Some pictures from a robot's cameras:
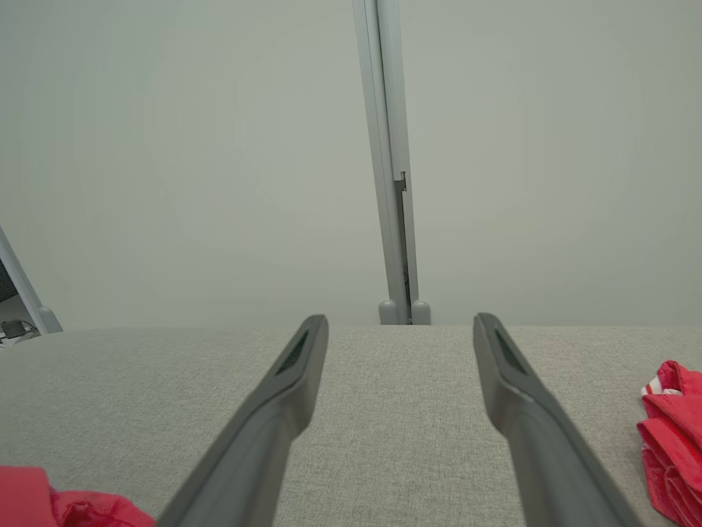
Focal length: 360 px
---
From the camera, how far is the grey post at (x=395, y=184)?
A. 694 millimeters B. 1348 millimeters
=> A
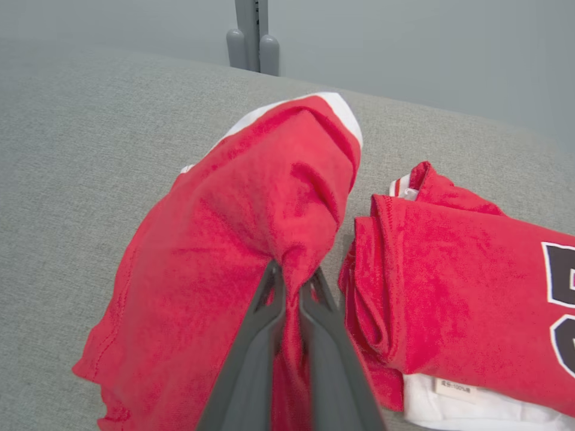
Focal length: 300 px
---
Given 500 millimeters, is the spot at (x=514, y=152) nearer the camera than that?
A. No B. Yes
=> B
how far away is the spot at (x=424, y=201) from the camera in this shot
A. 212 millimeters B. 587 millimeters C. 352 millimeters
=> A
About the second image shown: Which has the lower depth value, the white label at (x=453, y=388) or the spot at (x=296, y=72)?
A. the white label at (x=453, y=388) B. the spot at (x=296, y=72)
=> A
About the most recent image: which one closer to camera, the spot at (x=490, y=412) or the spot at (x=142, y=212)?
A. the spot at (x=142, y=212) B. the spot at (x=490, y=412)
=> B
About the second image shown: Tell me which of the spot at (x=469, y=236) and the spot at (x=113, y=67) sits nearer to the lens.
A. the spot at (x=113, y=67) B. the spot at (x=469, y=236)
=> B
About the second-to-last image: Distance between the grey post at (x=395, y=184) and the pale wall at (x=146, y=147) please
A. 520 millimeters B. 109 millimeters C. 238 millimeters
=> A
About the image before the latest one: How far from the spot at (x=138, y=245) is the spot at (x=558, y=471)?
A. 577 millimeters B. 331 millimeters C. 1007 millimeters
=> C
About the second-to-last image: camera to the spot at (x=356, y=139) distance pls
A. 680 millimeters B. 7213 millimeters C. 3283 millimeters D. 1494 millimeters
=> A
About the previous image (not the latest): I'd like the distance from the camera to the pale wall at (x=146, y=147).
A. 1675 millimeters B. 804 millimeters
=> B
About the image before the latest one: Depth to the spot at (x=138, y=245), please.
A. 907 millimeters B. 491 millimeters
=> A
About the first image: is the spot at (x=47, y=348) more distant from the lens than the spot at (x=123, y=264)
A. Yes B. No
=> B
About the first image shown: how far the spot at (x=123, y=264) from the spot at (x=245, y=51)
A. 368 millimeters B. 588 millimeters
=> B
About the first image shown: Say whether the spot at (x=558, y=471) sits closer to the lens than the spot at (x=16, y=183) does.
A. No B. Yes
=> B
